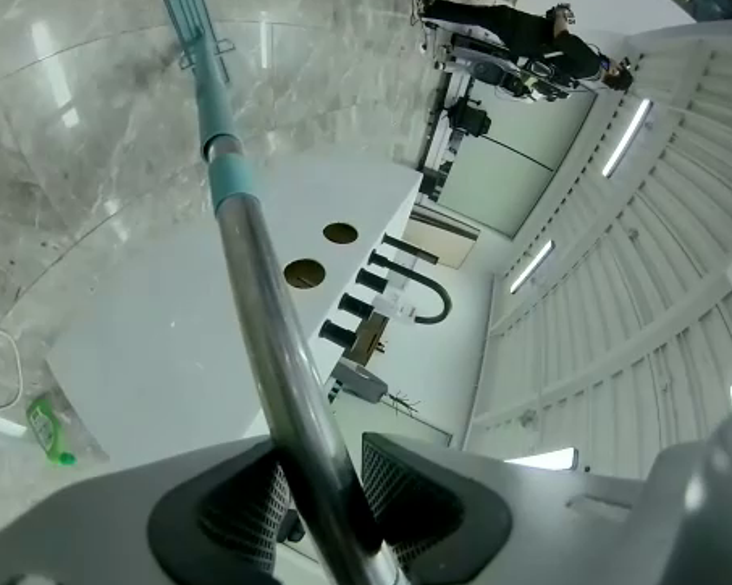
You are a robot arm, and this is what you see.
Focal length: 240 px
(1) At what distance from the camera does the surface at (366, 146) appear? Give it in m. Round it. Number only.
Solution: 1.79
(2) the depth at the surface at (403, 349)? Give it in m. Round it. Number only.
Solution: 4.09
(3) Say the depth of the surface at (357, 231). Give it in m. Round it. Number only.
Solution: 0.74
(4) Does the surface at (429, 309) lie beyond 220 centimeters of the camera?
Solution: Yes.
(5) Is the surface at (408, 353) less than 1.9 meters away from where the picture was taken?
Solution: No.
